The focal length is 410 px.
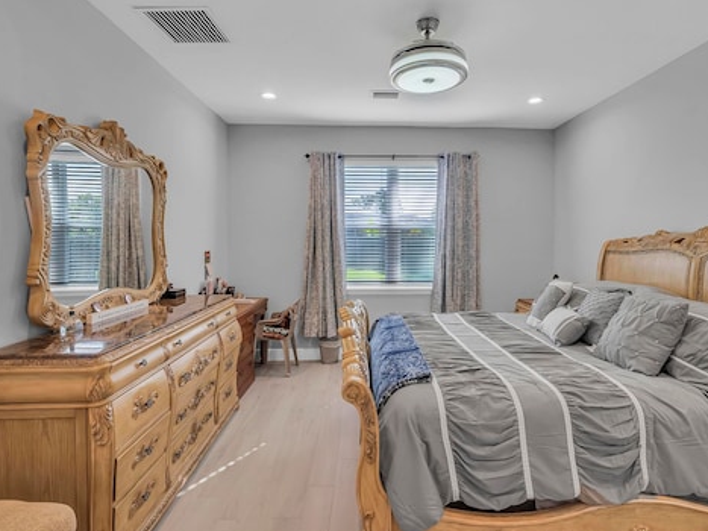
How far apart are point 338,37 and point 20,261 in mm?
2118

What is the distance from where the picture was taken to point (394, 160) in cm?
465

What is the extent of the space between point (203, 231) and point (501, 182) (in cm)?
332

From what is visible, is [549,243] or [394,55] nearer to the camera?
[394,55]

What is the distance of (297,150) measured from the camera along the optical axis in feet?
15.4

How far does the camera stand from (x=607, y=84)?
3206mm

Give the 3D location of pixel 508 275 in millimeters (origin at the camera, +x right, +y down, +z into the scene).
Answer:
(1861, 108, 4743)

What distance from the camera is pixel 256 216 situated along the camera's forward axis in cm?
479

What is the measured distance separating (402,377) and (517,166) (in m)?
3.69

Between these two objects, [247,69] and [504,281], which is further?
[504,281]

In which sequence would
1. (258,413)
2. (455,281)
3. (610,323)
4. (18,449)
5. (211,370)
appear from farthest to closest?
(455,281)
(258,413)
(211,370)
(610,323)
(18,449)

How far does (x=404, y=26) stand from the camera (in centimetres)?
241

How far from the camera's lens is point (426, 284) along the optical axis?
4.88 metres

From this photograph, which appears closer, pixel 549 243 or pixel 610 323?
pixel 610 323

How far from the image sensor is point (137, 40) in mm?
2750

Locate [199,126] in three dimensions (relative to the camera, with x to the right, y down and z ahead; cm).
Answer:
(-144, -132, 388)

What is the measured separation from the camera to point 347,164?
15.5 feet

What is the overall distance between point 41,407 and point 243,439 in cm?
160

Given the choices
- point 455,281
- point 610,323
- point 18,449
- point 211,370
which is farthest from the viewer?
point 455,281

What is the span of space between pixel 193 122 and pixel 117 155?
137 centimetres

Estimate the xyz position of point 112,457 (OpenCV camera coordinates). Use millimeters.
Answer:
(-982, 783, 1780)

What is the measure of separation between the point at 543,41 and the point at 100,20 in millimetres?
2733

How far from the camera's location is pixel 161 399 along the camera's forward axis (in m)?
2.17
